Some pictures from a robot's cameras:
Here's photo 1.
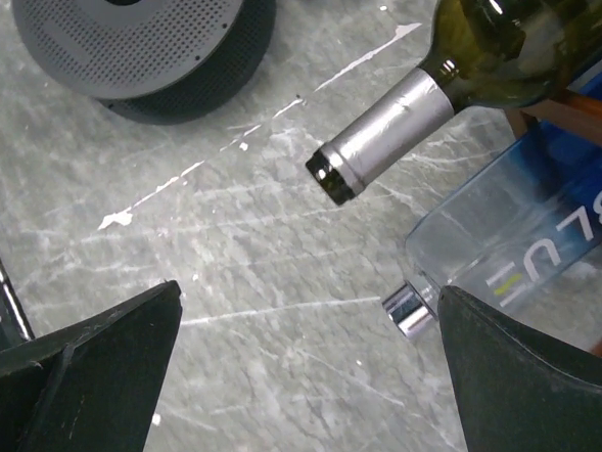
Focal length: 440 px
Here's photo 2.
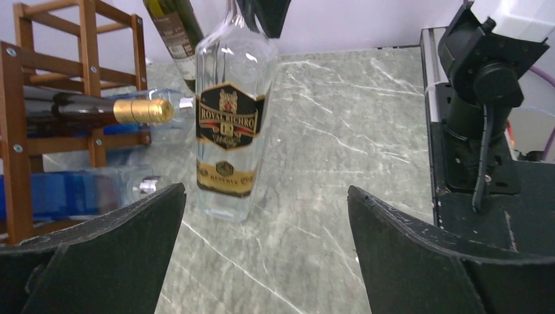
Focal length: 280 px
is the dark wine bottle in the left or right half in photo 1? right
